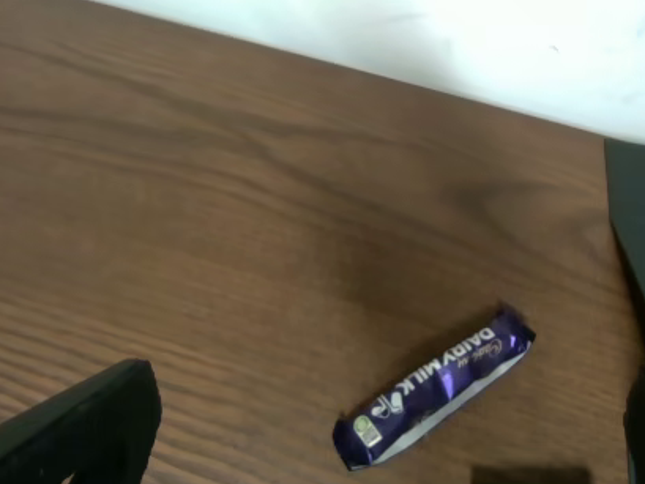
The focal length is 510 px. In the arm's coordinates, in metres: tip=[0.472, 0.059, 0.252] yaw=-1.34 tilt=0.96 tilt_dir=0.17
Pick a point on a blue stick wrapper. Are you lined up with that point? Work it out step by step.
Blue stick wrapper: pixel (372, 435)
Spot straight below the gripper: (350, 457)
Gap right in the picture ≈ 0.012 m
Gap up in the picture ≈ 0.012 m
Picture right, in the arm's axes = (cos(yaw), sin(yaw)) = (cos(-1.34), sin(-1.34)) = (0.229, -0.973)
Picture up, in the arm's axes = (-sin(yaw), cos(yaw)) = (0.973, 0.229)
Move = gap right × picture right + gap up × picture up = 0.012 × (0.229, -0.973) + 0.012 × (0.973, 0.229) = (0.014, -0.009) m
Goal = tip + move = (0.472, 0.059) + (0.014, -0.009) = (0.486, 0.050) m
Distance to move = √(0.014² + (-0.009)²) = 0.017 m
Lined up (within 0.02 m)? 0.017 < 0.02, so yes
